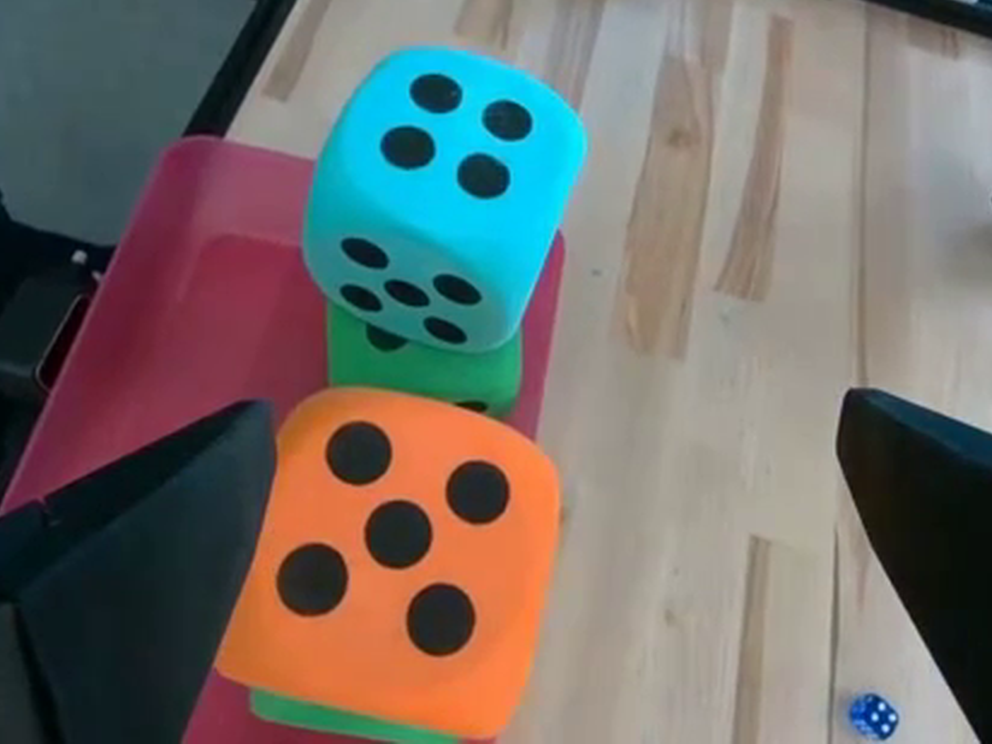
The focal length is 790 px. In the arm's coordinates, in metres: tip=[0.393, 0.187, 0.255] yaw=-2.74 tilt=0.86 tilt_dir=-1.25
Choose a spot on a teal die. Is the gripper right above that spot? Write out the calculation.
Teal die: at (439, 193)
Where the gripper would land: (504, 572)
Error right in the image ≈ -0.021 m
Error up in the image ≈ 0.112 m
Image right, in the arm's axes = (cos(yaw), sin(yaw)) = (cos(-2.74), sin(-2.74)) = (-0.920, -0.391)
Image up, in the arm's axes = (-sin(yaw), cos(yaw)) = (0.391, -0.920)
Move = error right × image right + error up × image up = -0.021 × (-0.920, -0.391) + 0.112 × (0.391, -0.920) = (0.063, -0.095) m
Goal = tip + move = (0.393, 0.187) + (0.063, -0.095) = (0.456, 0.092) m
Length of the move = √(0.063² + (-0.095)²) = 0.114 m
Lined up (within 0.02 m)? 0.114 ≥ 0.02, so no
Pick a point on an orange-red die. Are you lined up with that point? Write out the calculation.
Orange-red die: at (278, 579)
Where the gripper would land: (504, 572)
Error right in the image ≈ -0.055 m
Error up in the image ≈ -0.004 m
Image right, in the arm's axes = (cos(yaw), sin(yaw)) = (cos(-2.74), sin(-2.74)) = (-0.920, -0.391)
Image up, in the arm's axes = (-sin(yaw), cos(yaw)) = (0.391, -0.920)
Move = error right × image right + error up × image up = -0.055 × (-0.920, -0.391) + (-0.004) × (0.391, -0.920) = (0.049, 0.025) m
Goal = tip + move = (0.393, 0.187) + (0.049, 0.025) = (0.442, 0.212) m
Length of the move = √(0.049² + 0.025²) = 0.055 m
Lined up (within 0.02 m)? 0.055 ≥ 0.02, so no
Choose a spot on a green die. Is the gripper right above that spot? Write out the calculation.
Green die: at (422, 367)
Where the gripper would land: (504, 572)
Error right in the image ≈ -0.025 m
Error up in the image ≈ 0.090 m
Image right, in the arm's axes = (cos(yaw), sin(yaw)) = (cos(-2.74), sin(-2.74)) = (-0.920, -0.391)
Image up, in the arm's axes = (-sin(yaw), cos(yaw)) = (0.391, -0.920)
Move = error right × image right + error up × image up = -0.025 × (-0.920, -0.391) + 0.090 × (0.391, -0.920) = (0.058, -0.073) m
Goal = tip + move = (0.393, 0.187) + (0.058, -0.073) = (0.451, 0.114) m
Length of the move = √(0.058² + (-0.073)²) = 0.093 m
Lined up (within 0.02 m)? 0.093 ≥ 0.02, so no
